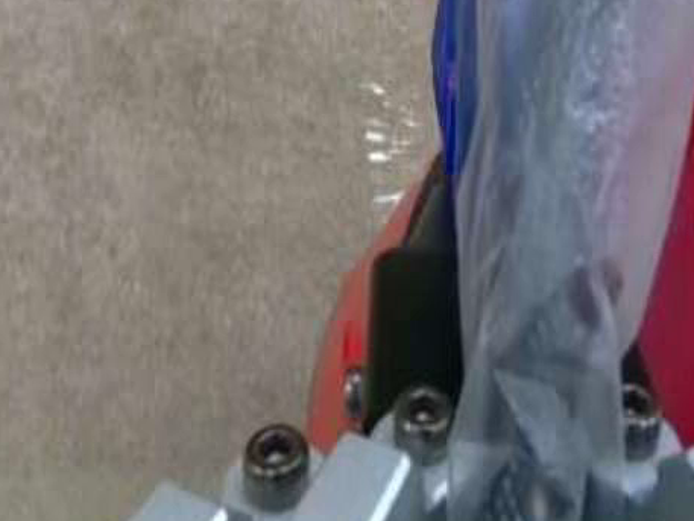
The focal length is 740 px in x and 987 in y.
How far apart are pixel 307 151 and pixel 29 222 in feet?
0.563

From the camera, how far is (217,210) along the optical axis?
18.63 inches

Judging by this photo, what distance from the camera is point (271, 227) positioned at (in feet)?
1.563

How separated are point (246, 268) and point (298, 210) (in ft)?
0.152

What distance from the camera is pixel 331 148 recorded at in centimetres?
50.6

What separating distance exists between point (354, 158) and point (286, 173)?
0.048m

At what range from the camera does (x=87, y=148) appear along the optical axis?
0.471m

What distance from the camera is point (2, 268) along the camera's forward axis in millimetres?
435

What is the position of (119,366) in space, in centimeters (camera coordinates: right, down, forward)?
(-12.6, 4.4, 42.8)

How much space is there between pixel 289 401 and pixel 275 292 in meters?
0.053

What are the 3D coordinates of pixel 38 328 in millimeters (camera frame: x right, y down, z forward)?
(-170, 28, 427)

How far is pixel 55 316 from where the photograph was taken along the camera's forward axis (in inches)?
16.96

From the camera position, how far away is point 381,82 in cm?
53.5

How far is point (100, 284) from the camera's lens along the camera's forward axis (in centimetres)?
44.2

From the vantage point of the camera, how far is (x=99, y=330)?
43.3cm

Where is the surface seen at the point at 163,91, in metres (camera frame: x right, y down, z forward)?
(-0.119, -0.083, 0.495)
